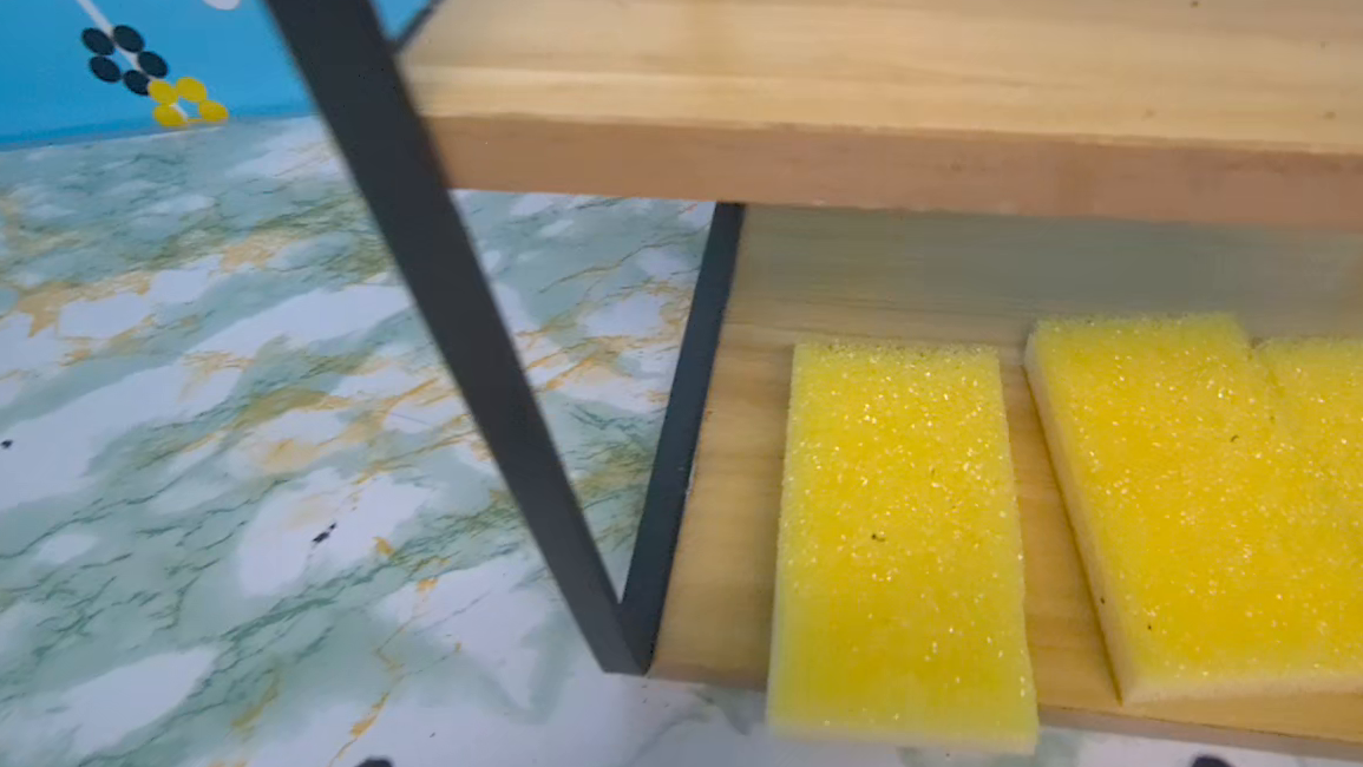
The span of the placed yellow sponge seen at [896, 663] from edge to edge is 2.6 inches.
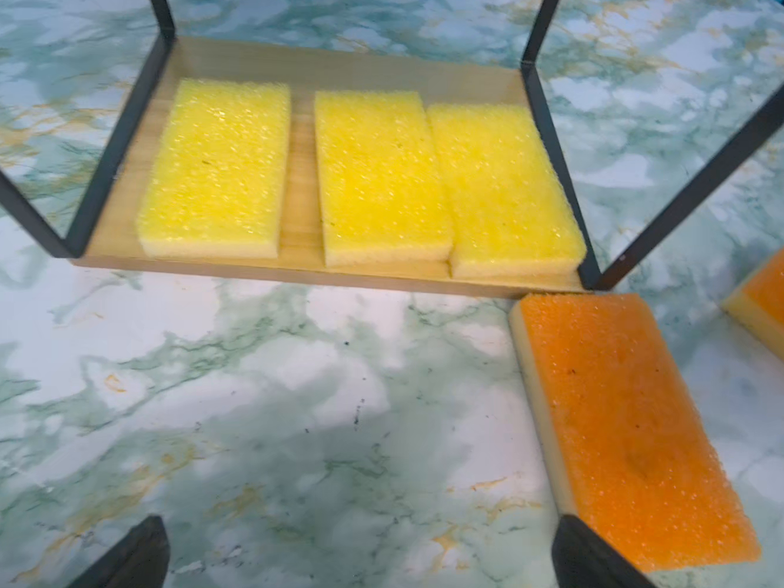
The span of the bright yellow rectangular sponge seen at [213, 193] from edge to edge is 2.8 inches.
